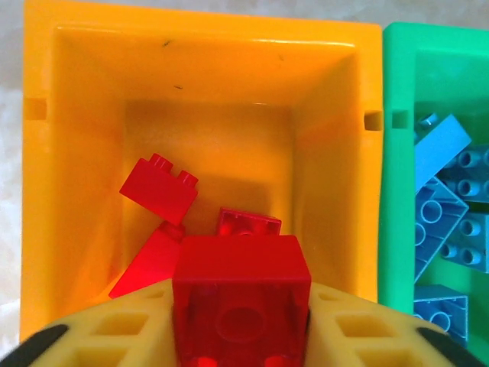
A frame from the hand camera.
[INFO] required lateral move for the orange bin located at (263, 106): Right.
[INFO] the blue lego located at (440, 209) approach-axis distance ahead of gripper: 7.5cm.
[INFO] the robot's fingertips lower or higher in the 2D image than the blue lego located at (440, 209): Lower.
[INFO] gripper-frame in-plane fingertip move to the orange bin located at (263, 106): 1.3cm right, then 3.6cm up.
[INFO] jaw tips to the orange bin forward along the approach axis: 11.0cm.
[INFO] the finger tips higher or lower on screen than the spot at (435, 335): Higher.
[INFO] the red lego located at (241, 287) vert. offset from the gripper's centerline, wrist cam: 2.1cm up.
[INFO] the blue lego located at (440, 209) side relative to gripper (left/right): Right.
